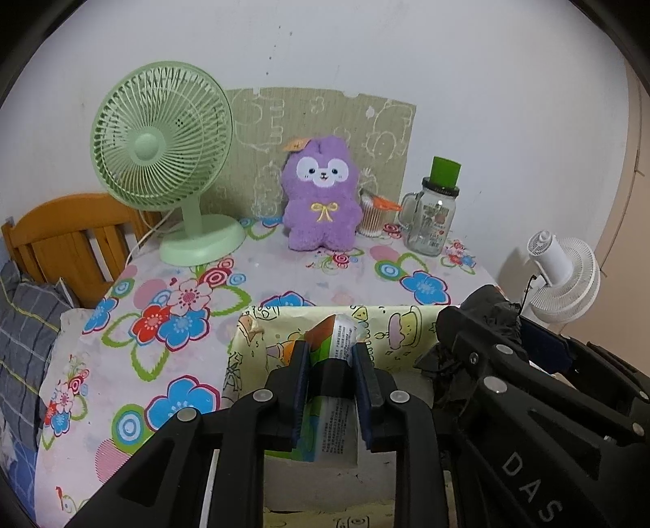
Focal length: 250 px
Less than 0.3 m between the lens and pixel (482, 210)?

No.

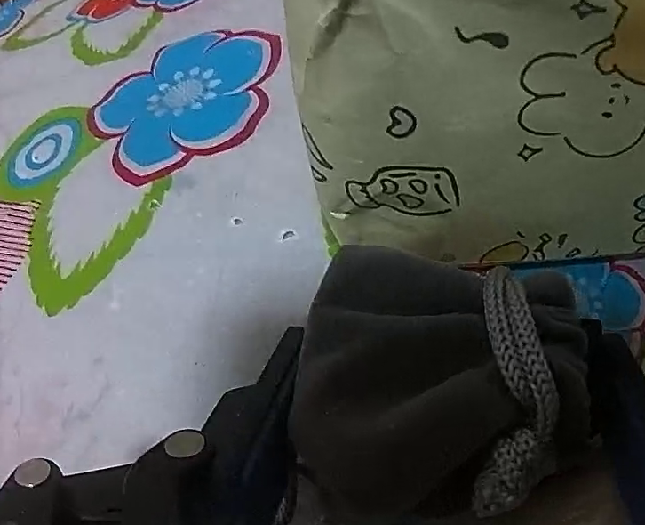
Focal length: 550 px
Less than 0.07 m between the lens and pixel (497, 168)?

No.

